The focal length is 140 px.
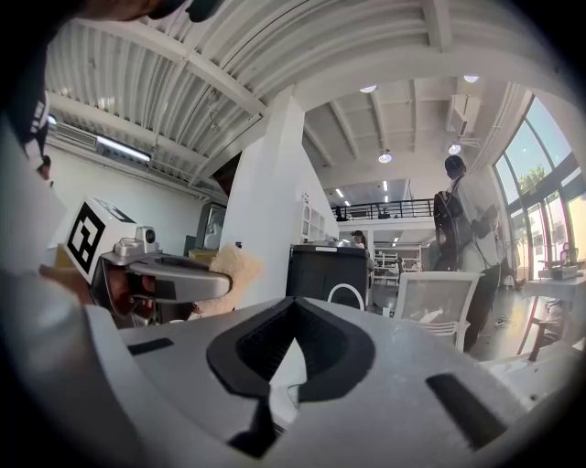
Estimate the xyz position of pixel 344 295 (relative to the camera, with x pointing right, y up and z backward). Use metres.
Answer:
(0.295, -0.402, -0.770)

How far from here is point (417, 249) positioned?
14.628 feet

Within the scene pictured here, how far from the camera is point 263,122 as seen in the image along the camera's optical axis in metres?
1.36

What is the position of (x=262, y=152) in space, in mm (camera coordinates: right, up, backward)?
(-258, 591, -953)

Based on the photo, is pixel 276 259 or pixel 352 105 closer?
pixel 276 259

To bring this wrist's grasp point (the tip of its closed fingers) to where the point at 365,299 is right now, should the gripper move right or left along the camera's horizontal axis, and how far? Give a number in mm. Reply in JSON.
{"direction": "right", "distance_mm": 437}

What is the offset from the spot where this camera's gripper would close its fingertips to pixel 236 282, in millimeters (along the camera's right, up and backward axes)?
(-60, -6, -35)

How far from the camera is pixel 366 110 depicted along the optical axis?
350.0cm

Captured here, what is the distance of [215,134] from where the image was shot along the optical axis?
174.6cm

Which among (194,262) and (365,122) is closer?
(194,262)

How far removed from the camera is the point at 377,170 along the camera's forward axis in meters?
5.24

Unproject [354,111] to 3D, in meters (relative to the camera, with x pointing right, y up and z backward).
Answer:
(2.008, 4.098, -3.667)

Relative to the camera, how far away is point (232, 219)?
61.46 inches

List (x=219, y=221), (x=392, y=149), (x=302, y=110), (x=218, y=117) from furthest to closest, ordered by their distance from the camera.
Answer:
(x=392, y=149), (x=219, y=221), (x=218, y=117), (x=302, y=110)

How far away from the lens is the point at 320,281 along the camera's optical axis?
842 mm

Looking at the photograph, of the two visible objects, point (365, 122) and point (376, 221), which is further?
point (376, 221)

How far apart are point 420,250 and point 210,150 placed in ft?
23.47

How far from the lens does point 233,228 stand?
5.105 feet

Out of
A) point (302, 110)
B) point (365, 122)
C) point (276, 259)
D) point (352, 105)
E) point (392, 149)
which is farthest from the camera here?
point (392, 149)

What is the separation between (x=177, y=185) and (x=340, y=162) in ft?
21.83

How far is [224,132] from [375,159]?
19.989ft

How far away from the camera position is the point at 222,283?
0.408 ft

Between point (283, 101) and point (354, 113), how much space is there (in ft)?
14.82

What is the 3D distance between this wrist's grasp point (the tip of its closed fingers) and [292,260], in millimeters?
882

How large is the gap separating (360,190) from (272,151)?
623.3 centimetres

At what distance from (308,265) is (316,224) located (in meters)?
1.94

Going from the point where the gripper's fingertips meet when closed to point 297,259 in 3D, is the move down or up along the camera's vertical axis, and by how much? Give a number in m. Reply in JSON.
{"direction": "down", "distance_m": 0.152}
